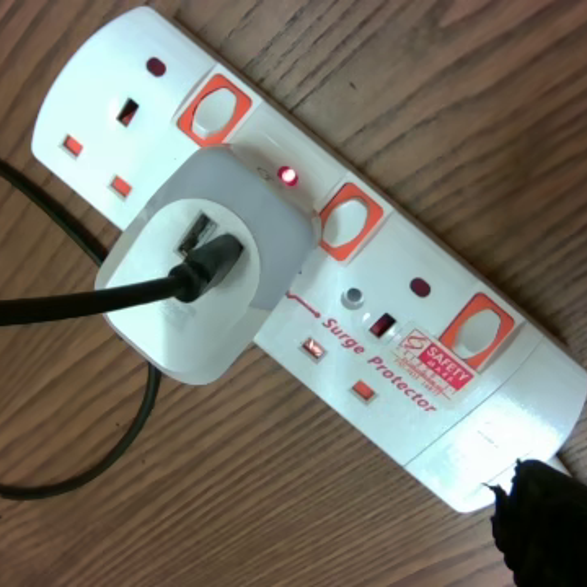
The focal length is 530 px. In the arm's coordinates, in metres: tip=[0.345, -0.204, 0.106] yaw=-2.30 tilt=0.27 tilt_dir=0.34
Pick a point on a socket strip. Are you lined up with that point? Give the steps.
Socket strip: at (392, 328)
Where the gripper would land: (317, 320)
Error right in the image ~ 0.025 m
Error up in the image ~ -0.001 m
Image right, in the arm's axes = (cos(yaw), sin(yaw)) = (cos(-2.30), sin(-2.30)) = (-0.666, -0.746)
Image up, in the arm's axes = (-sin(yaw), cos(yaw)) = (0.746, -0.666)
Move = error right * image right + error up * image up = 0.025 * (-0.666, -0.746) + (-0.001) * (0.746, -0.666) = (-0.017, -0.018) m
Goal = tip + move = (0.345, -0.204) + (-0.017, -0.018) = (0.328, -0.222) m
Length of the move = sqrt((-0.017)**2 + (-0.018)**2) = 0.025 m
Lined up (within 0.02 m)? 0.025 >= 0.02, so no
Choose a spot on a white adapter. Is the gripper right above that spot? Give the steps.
White adapter: at (214, 201)
Where the gripper would land: (317, 320)
Error right in the image ~ -0.025 m
Error up in the image ~ 0.042 m
Image right, in the arm's axes = (cos(yaw), sin(yaw)) = (cos(-2.30), sin(-2.30)) = (-0.666, -0.746)
Image up, in the arm's axes = (-sin(yaw), cos(yaw)) = (0.746, -0.666)
Move = error right * image right + error up * image up = -0.025 * (-0.666, -0.746) + 0.042 * (0.746, -0.666) = (0.048, -0.009) m
Goal = tip + move = (0.345, -0.204) + (0.048, -0.009) = (0.393, -0.213) m
Length of the move = sqrt(0.048**2 + (-0.009)**2) = 0.049 m
Lined up (within 0.02 m)? 0.049 >= 0.02, so no
